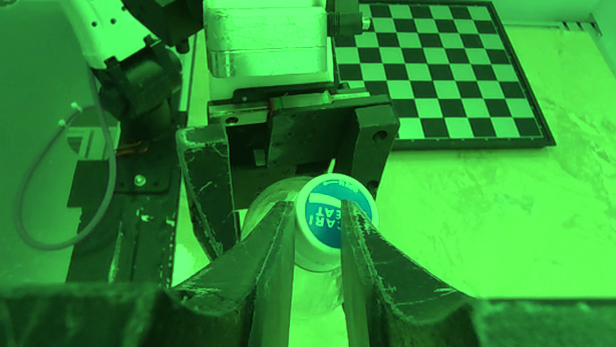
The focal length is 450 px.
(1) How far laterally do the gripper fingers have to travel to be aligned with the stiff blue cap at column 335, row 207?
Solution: Right 0.6 cm.
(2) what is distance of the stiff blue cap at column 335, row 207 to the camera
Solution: 15.2 cm.
